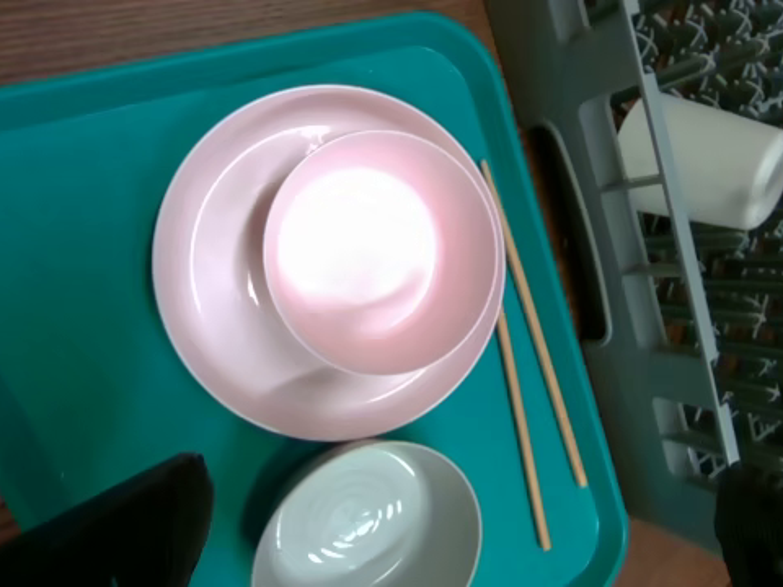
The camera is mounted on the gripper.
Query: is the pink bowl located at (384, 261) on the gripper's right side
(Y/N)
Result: N
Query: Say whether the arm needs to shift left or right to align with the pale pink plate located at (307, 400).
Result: left
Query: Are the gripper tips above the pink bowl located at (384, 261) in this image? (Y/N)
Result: N
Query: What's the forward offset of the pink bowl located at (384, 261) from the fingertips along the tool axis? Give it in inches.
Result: approximately 8 in
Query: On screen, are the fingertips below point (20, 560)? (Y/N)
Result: N
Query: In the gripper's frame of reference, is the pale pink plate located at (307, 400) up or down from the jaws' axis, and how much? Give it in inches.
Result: 4 in down
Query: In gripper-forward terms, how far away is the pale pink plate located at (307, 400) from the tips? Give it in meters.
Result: approximately 0.16 m
